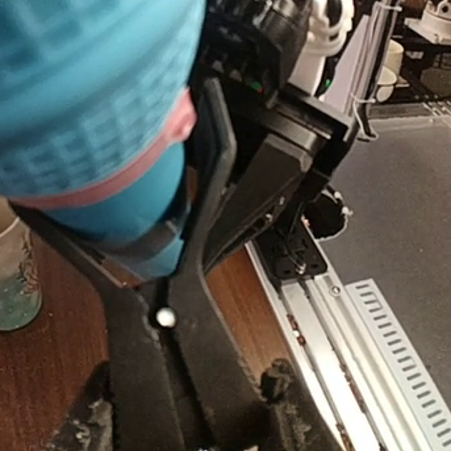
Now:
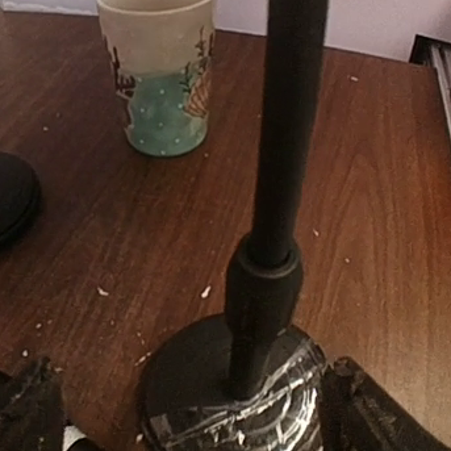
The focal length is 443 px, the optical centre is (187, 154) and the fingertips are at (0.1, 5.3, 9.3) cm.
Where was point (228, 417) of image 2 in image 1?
out of view
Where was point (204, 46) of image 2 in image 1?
[27, 244]
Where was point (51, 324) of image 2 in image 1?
out of view
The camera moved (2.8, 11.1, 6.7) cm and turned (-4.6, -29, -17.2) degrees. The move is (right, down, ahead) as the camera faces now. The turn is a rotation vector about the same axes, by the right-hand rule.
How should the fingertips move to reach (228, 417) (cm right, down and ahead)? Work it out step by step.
In image 1: out of view, so can't triangulate
Estimated depth ≈ 20.0 cm
Right of the camera ≈ 2.1 cm
Down from the camera ≈ 13.5 cm
Offset = (right, down, depth) - fingertips = (2.1, 13.5, 20.0) - (0.1, 5.3, 9.3) = (2.0, 8.2, 10.7) cm
Between the fingers? no
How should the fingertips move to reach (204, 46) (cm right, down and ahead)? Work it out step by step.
In image 1: (27, 244)
Lens distortion: significant, but it mostly cancels in the depth
Without the rotation = (27, 244) rotated by (4.6, 29, 17.2) degrees = (243, 188)
Parallax in y = 188 - 46 = 142 px
Pixels from centre = 188 - 154 = 34 px
Depth = (focal length * move down - pixels from centre * move ahead) / parallax = (443 * 11.1 - 34 * 6.7) / 142 = (4917.3 - 227.8) / 142 = 4689.5 / 142 = 33.0 cm
Right of the camera ≈ 1.3 cm
Down from the camera ≈ -8.2 cm
Offset = (right, down, depth) - fingertips = (1.3, -8.2, 33.0) - (0.1, 5.3, 9.3) = (1.2, -13.5, 23.7) cm
Between the fingers? no
